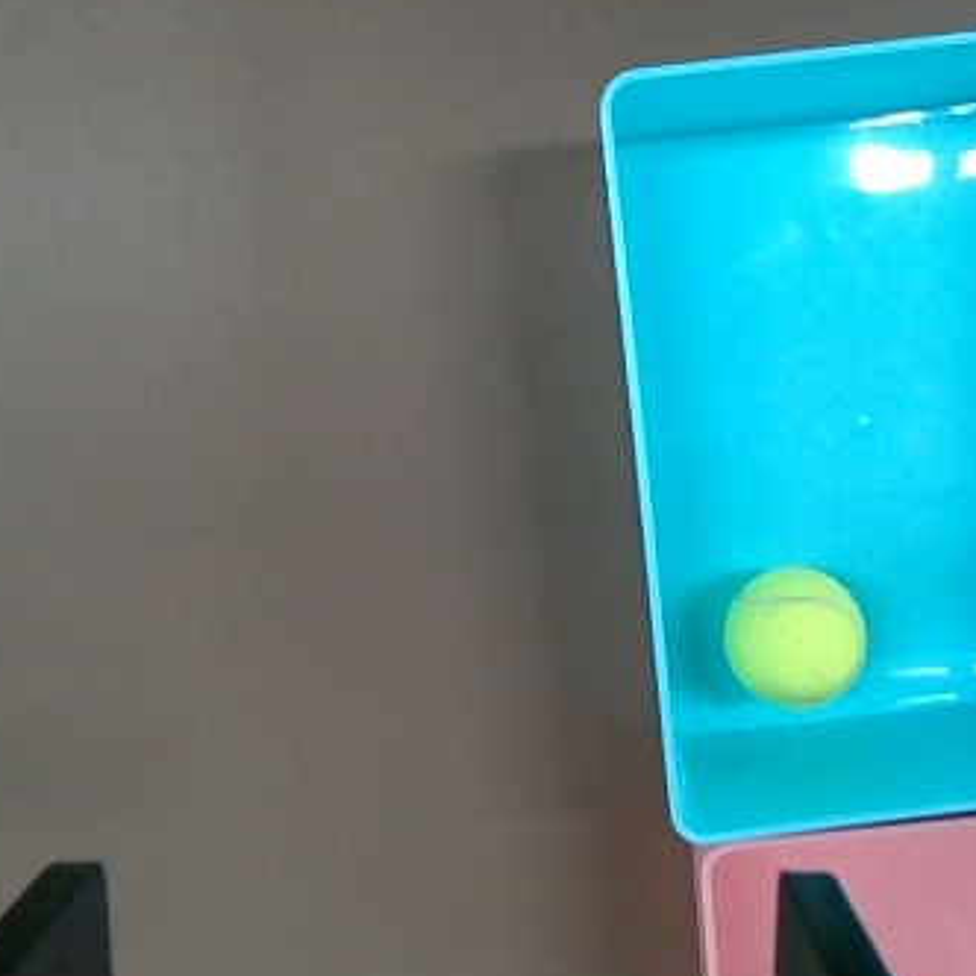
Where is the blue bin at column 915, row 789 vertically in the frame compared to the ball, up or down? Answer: down
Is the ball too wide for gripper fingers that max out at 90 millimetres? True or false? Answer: false
